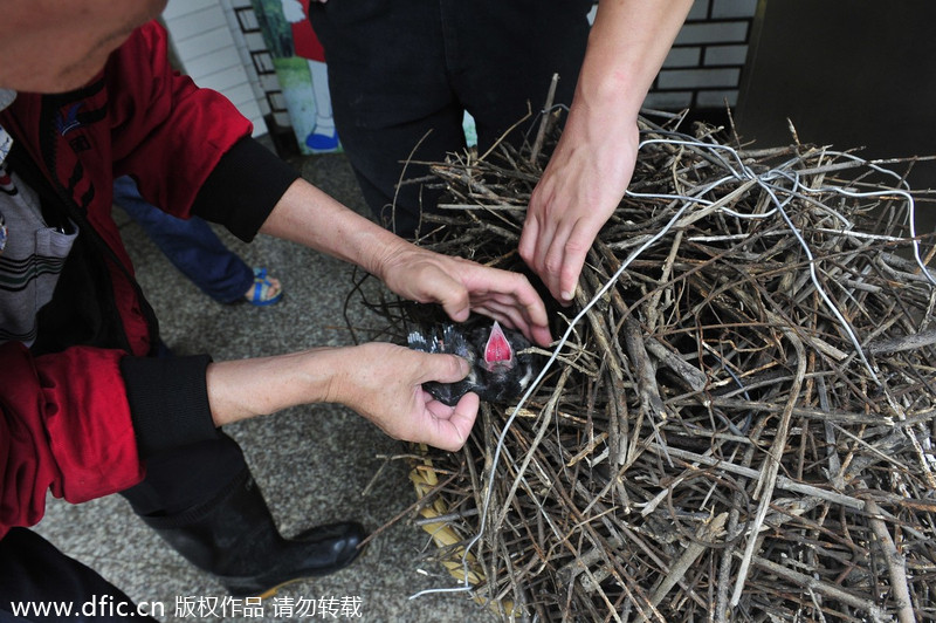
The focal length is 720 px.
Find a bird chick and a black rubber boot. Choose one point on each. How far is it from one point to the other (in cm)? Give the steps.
Bird chick: pixel (484, 361), depth ≈ 73.7 cm
Black rubber boot: pixel (255, 541), depth ≈ 102.1 cm
Gap in the image plane ≈ 42.1 cm
Depth gap = 102.1 - 73.7 = 28.4 cm
Total distance = sqrt(gap in the image plane^2 + depth gap^2) = sqrt(42.1^2 + 28.4^2) = 50.8 cm
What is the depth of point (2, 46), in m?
0.450
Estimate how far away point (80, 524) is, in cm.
122.6
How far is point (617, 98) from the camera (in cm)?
67.7
